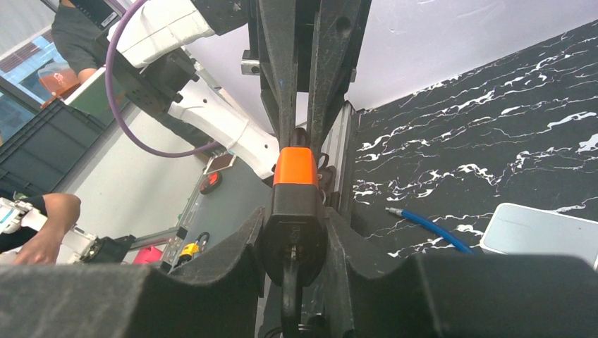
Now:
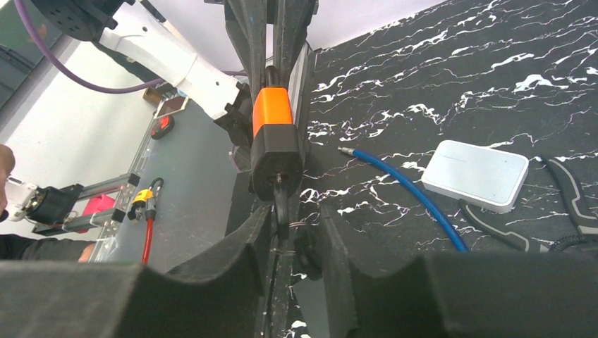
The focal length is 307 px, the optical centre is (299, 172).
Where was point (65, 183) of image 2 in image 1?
[117, 232]
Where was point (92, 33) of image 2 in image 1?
[162, 106]
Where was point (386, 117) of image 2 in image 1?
[434, 177]
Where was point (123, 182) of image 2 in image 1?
[172, 234]
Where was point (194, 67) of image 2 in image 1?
[245, 132]
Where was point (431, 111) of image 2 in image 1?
[484, 171]
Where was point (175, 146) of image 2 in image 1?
[222, 201]
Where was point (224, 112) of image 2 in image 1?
[271, 172]
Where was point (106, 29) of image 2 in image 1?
[173, 102]
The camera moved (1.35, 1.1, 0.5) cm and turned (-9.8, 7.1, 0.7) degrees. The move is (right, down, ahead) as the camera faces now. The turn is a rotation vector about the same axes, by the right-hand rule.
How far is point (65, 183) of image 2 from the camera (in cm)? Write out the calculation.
Same point in image 1: (117, 232)
Lens distortion: small
With the camera's turn undone = (117, 232) rotated by (9.8, -7.1, -0.7) degrees = (66, 184)
Disparity in x = 66 - 65 = 1 px, too small to triangulate
Estimated depth ~ 189.7 cm
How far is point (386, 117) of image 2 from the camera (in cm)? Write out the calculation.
Same point in image 1: (434, 177)
Lens distortion: small
With the camera's turn undone = (434, 177) rotated by (9.8, -7.1, -0.7) degrees = (392, 124)
Disparity in y = 124 - 117 = 7 px, too small to triangulate
Estimated depth ~ 51.1 cm
